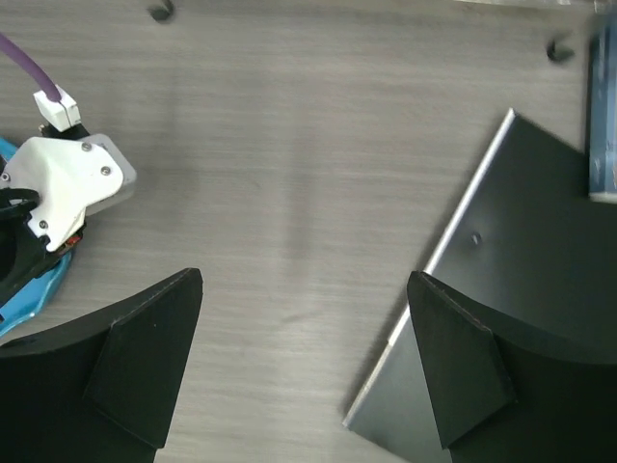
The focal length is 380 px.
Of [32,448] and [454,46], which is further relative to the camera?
[454,46]

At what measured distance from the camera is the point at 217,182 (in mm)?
359

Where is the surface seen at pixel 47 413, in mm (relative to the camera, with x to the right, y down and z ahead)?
(-44, 31, 63)

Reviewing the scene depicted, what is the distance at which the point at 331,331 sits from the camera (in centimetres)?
34.9

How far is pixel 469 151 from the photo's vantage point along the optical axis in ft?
1.138

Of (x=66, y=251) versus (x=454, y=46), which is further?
(x=454, y=46)

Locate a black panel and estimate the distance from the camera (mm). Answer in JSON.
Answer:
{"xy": [521, 242], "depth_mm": 338}

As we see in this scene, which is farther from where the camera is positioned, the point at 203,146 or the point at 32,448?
the point at 203,146

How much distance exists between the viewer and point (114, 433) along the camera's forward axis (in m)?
0.084

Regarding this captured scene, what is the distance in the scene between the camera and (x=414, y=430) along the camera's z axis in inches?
13.18

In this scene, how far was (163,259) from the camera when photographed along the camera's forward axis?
35.9 cm

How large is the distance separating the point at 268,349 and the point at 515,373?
30.3cm

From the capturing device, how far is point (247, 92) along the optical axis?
360 mm

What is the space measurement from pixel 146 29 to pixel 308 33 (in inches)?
6.29

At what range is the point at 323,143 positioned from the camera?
1.162ft

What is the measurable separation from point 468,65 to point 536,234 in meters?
0.169

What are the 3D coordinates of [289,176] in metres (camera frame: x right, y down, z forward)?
(-0.019, -0.052, 0.355)

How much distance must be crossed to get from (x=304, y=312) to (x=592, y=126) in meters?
0.309
